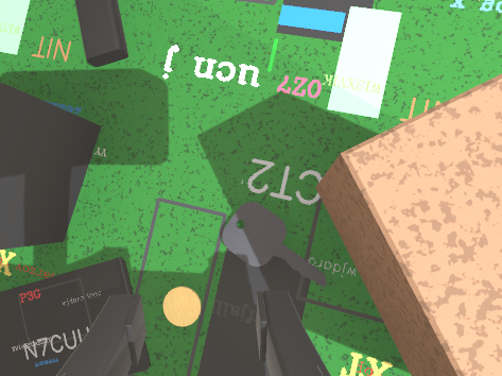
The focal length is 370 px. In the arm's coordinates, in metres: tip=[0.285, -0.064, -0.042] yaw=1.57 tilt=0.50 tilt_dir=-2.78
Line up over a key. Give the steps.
Key: at (264, 240)
Spot straight below the gripper: (223, 288)
Error right in the picture ≈ 0.019 m
Error up in the picture ≈ 0.022 m
Picture right, in the arm's axes = (cos(yaw), sin(yaw)) = (cos(1.57), sin(1.57)) = (0.001, 1.000)
Picture up, in the arm's axes = (-sin(yaw), cos(yaw)) = (-1.000, 0.001)
Move = error right × picture right + error up × picture up = 0.019 × (0.001, 1.000) + 0.022 × (-1.000, 0.001) = (-0.022, 0.019) m
Target = tip + move = (0.285, -0.064) + (-0.022, 0.019) = (0.263, -0.045) m
Length of the move = √((-0.022)² + 0.019²) = 0.029 m
Lined up to begin with (within 0.02 m)? 0.029 ≥ 0.02, so no
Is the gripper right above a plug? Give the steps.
Plug: at (101, 31)
Spot straight below the gripper: (223, 288)
Error right in the picture ≈ -0.055 m
Error up in the picture ≈ 0.122 m
Picture right, in the arm's axes = (cos(yaw), sin(yaw)) = (cos(1.57), sin(1.57)) = (0.001, 1.000)
Picture up, in the arm's axes = (-sin(yaw), cos(yaw)) = (-1.000, 0.001)
Move = error right × picture right + error up × picture up = -0.055 × (0.001, 1.000) + 0.122 × (-1.000, 0.001) = (-0.122, -0.055) m
Target = tip + move = (0.285, -0.064) + (-0.122, -0.055) = (0.163, -0.119) m
Length of the move = √((-0.122)² + (-0.055)²) = 0.134 m
Lined up (within 0.02 m)? 0.134 ≥ 0.02, so no
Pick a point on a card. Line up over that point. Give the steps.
Card: at (47, 322)
Spot straight below the gripper: (223, 288)
Error right in the picture ≈ -0.090 m
Error up in the picture ≈ -0.017 m
Picture right, in the arm's axes = (cos(yaw), sin(yaw)) = (cos(1.57), sin(1.57)) = (0.001, 1.000)
Picture up, in the arm's axes = (-sin(yaw), cos(yaw)) = (-1.000, 0.001)
Move = error right × picture right + error up × picture up = -0.090 × (0.001, 1.000) + (-0.017) × (-1.000, 0.001) = (0.017, -0.090) m
Target = tip + move = (0.285, -0.064) + (0.017, -0.090) = (0.302, -0.154) m
Length of the move = √(0.017² + (-0.090)²) = 0.092 m
Lined up to begin with (within 0.02 m)? 0.092 ≥ 0.02, so no
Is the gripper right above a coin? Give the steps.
Coin: at (182, 306)
Spot straight below the gripper: (223, 288)
Error right in the picture ≈ -0.020 m
Error up in the picture ≈ -0.008 m
Picture right, in the arm's axes = (cos(yaw), sin(yaw)) = (cos(1.57), sin(1.57)) = (0.001, 1.000)
Picture up, in the arm's axes = (-sin(yaw), cos(yaw)) = (-1.000, 0.001)
Move = error right × picture right + error up × picture up = -0.020 × (0.001, 1.000) + (-0.008) × (-1.000, 0.001) = (0.008, -0.020) m
Target = tip + move = (0.285, -0.064) + (0.008, -0.020) = (0.293, -0.084) m
Length of the move = √(0.008² + (-0.020)²) = 0.022 m
Lined up (within 0.02 m)? 0.022 ≥ 0.02, so no
